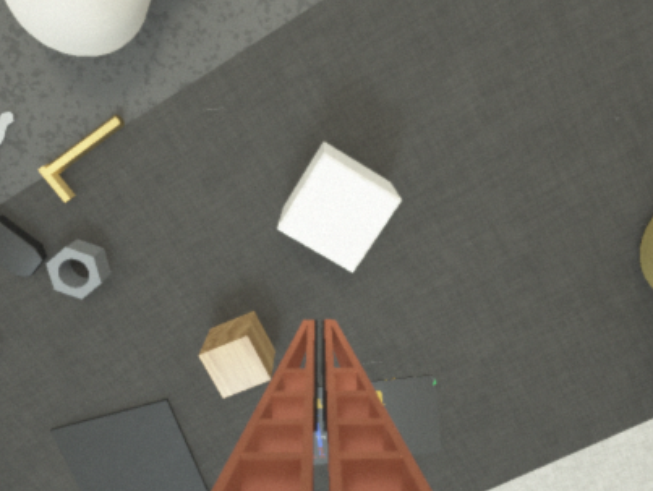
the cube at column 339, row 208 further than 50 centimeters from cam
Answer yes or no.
No
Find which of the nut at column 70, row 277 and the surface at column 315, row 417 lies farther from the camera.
The nut at column 70, row 277 is further away.
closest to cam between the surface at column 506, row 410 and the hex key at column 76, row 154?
Pretty sure it's the hex key at column 76, row 154.
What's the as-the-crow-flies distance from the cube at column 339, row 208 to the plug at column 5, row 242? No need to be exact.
About 18 centimeters, straight-line.
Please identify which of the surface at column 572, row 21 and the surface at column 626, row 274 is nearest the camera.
Closer: the surface at column 572, row 21
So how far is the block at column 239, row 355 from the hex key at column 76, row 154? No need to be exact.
Looks like 13 centimeters.
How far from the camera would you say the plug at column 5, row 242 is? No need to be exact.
It's roughly 26 centimeters from the lens.
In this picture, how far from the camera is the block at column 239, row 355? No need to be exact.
It's 26 centimeters away.
